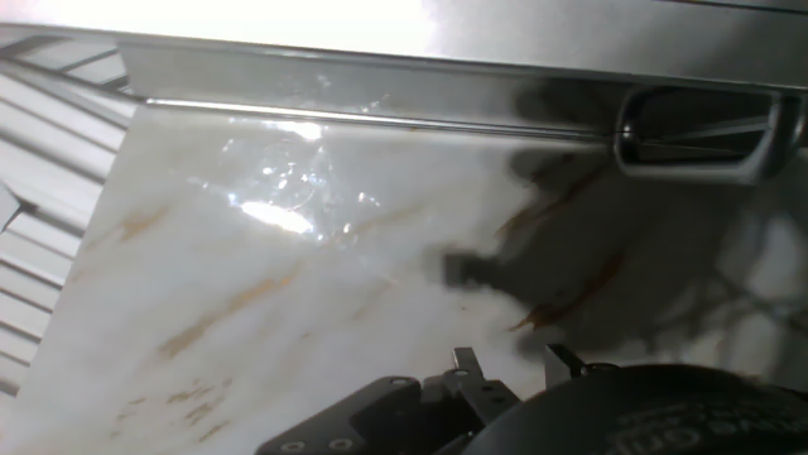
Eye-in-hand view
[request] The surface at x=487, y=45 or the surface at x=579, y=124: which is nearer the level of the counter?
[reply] The surface at x=579, y=124.
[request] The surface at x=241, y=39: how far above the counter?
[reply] Around 27.6 centimetres.
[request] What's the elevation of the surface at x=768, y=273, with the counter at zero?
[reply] Around 0.0 centimetres.
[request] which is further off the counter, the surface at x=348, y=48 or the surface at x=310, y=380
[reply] The surface at x=348, y=48.
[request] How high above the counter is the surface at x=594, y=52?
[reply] Around 27.5 centimetres.
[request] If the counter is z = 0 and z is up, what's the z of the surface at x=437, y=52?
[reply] Around 27.5 centimetres.
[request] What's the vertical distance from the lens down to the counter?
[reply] Around 45.1 centimetres.
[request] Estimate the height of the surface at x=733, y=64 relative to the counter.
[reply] Around 27.5 centimetres.
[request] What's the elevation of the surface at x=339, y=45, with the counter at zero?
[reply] Around 27.6 centimetres.
